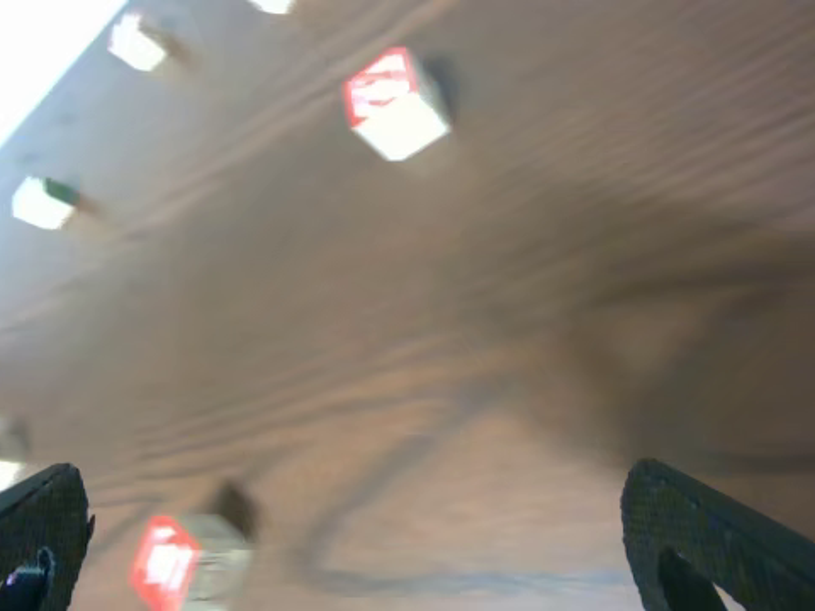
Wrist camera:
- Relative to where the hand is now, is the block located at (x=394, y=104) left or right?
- right
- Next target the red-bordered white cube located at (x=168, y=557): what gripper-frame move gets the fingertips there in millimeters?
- left 73 millimeters / down 117 millimeters / forward 89 millimeters
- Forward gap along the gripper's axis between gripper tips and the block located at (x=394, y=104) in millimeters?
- 168 millimeters
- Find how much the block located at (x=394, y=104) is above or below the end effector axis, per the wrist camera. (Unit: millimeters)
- up 52 millimeters
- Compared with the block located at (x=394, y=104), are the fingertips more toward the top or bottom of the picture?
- bottom
